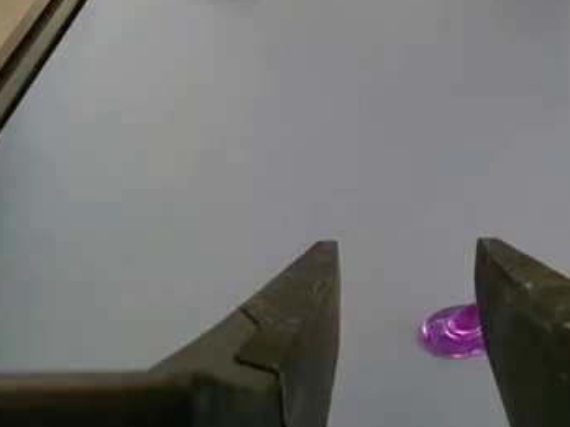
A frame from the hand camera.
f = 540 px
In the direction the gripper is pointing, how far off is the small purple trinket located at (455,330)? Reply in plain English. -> Counting only the direction the gripper points, the small purple trinket located at (455,330) is ahead of the jaw tips by 1.1 in.
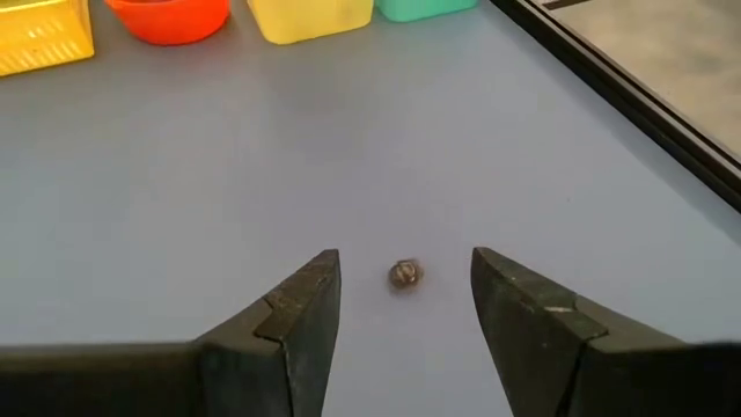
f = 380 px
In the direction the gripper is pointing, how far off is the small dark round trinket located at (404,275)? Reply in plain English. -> Counting only the direction the gripper points, the small dark round trinket located at (404,275) is ahead of the jaw tips by 4.2 in.
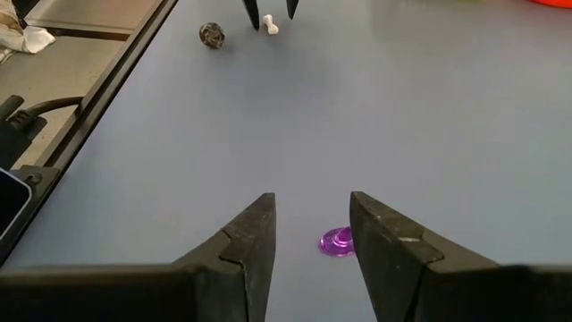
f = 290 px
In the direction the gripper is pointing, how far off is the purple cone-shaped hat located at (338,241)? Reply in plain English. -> Counting only the direction the gripper points, the purple cone-shaped hat located at (338,241) is ahead of the jaw tips by 1.1 in.
